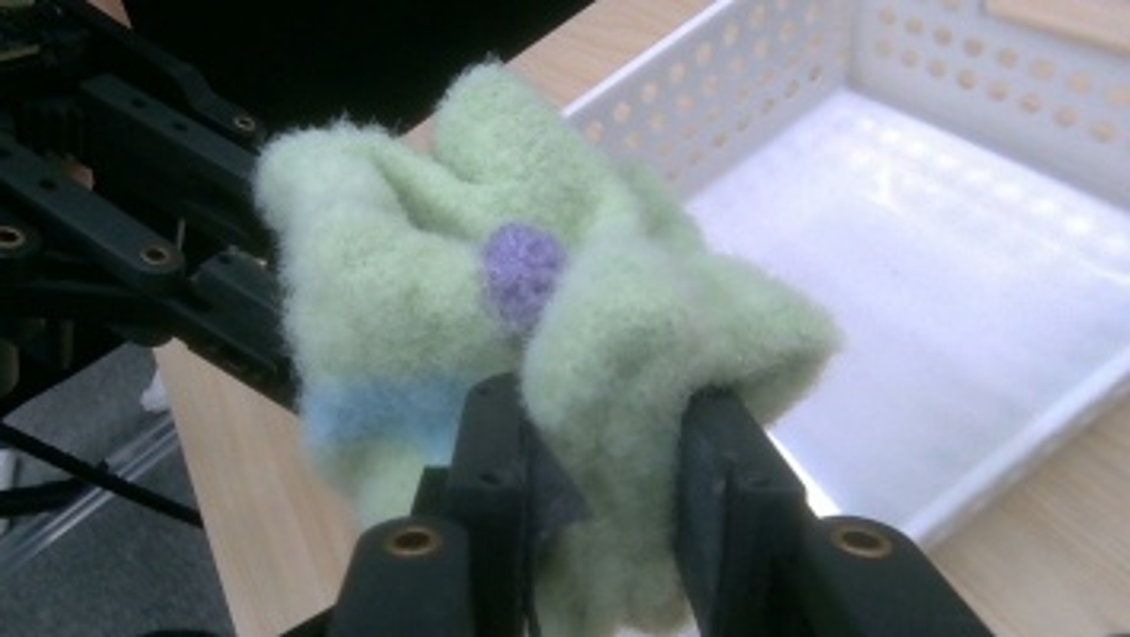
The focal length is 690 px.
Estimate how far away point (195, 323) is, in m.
0.13
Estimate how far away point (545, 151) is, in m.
0.10
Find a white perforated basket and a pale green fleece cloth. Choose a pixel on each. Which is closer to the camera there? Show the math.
White perforated basket: pixel (937, 157), depth ≈ 30.8 cm
Pale green fleece cloth: pixel (670, 323), depth ≈ 8.3 cm
Comparison: 8.3 < 30.8
Answer: pale green fleece cloth
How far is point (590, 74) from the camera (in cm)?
43.4
